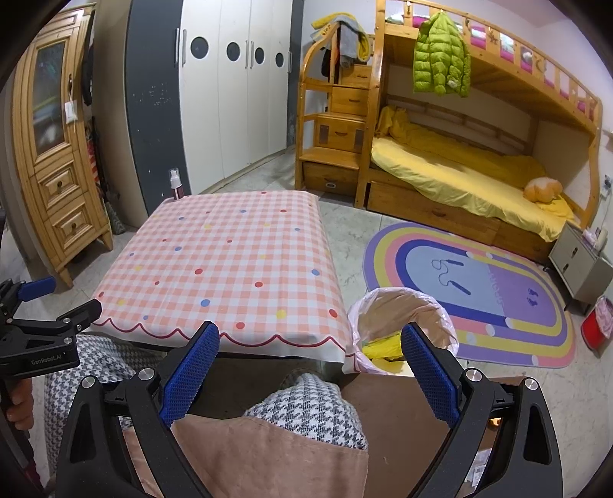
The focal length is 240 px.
I want to know how far the bunk bed at (460,165) is from the camera. Roughly is fine. Tell me briefly.
Answer:
159 centimetres.
I want to know how far the wardrobe at (230,96) is from the camera. Roughly is fine. Answer in a sentence.
Answer:
It's 139 centimetres away.
What's the range from the camera to the surface at (171,204)? Roughly is fine. Tell me briefly.
Answer:
About 59 centimetres.
Where along the depth axis is the rainbow rug at (479,291), counting from the camera? Roughly is fine. Answer in a sentence.
Answer:
I'd estimate 95 centimetres.
How far does the surface at (251,100) lie from the point of view of this shot? Roughly is fine. Tell me briefly.
Answer:
Depth: 163 centimetres.
Work out how far the surface at (425,435) is from the camera's viewpoint. Roughly is fine. Answer in a sentence.
Answer:
It's about 24 centimetres away.
